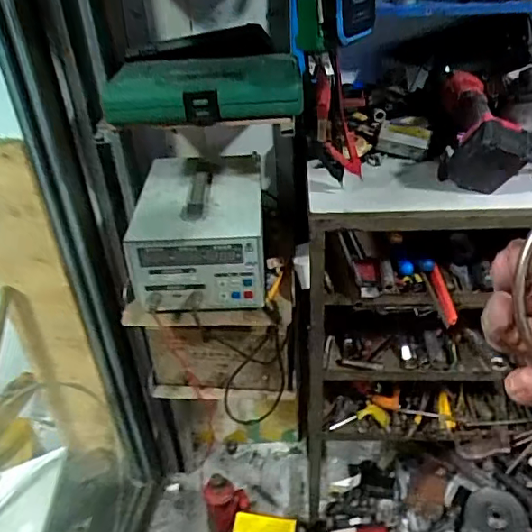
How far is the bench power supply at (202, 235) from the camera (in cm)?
94.2
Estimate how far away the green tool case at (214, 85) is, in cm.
81.4
